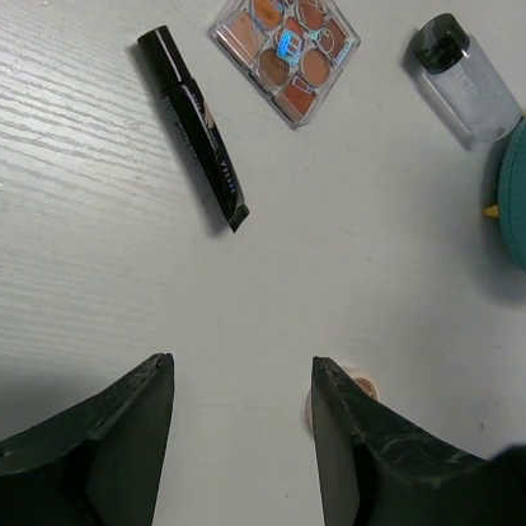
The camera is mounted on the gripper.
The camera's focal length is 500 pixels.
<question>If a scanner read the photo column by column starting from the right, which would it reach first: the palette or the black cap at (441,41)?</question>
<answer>The black cap.</answer>
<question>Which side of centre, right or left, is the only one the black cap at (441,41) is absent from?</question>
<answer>Left.</answer>
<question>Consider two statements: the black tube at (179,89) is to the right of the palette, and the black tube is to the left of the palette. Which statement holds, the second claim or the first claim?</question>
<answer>The second claim.</answer>
